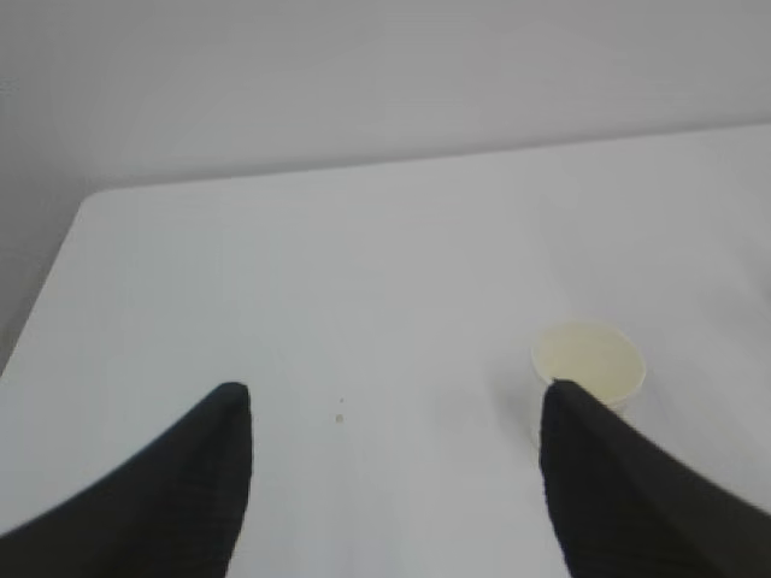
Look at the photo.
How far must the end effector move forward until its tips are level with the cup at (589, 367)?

about 28.0 cm

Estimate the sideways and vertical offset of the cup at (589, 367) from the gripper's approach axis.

right 14.4 cm, down 14.6 cm

